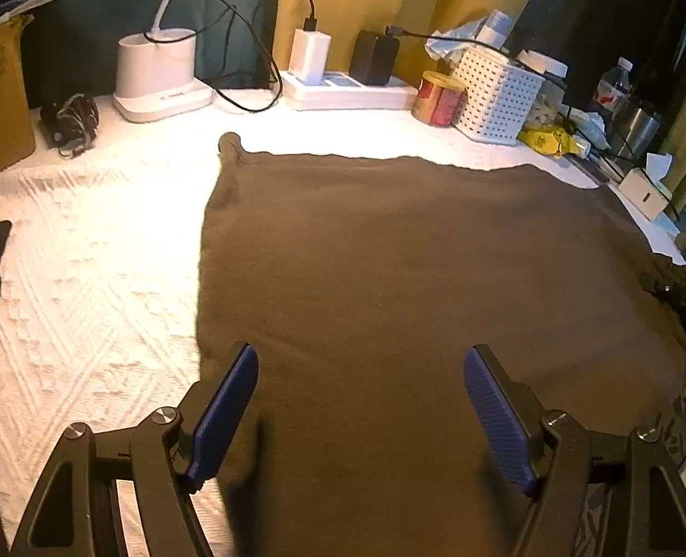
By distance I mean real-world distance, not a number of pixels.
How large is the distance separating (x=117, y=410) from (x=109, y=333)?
4.0 centimetres

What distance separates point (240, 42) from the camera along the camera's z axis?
1.017ft

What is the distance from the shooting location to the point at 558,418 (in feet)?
0.225

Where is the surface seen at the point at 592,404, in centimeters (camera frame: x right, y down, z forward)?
(15.2, 8.1, 15.6)

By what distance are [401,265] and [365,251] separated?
2.3 cm

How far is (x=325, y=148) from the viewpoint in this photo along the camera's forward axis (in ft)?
0.942

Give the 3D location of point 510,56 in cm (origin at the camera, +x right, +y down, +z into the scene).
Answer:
(21.0, -28.0, 32.2)

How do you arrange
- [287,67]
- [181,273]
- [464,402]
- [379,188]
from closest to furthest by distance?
[464,402] < [181,273] < [379,188] < [287,67]

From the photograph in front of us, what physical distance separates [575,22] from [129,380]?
4.056 feet

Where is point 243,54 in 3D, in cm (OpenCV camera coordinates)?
(-12.2, -26.3, 32.5)

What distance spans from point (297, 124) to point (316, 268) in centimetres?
19.8

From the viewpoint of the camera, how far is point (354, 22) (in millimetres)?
321

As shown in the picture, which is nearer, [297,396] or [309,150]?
[297,396]

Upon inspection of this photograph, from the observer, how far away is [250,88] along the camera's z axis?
0.350 m

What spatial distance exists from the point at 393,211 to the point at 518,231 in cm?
11.5

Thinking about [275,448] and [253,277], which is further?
[253,277]

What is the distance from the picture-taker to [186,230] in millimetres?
188

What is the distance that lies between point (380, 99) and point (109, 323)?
372 mm

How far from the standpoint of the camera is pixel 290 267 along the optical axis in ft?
0.567

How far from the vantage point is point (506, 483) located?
0.396 feet

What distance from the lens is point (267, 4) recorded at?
280mm

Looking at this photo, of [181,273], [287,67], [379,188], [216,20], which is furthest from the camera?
[287,67]

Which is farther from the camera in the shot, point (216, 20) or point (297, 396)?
point (216, 20)
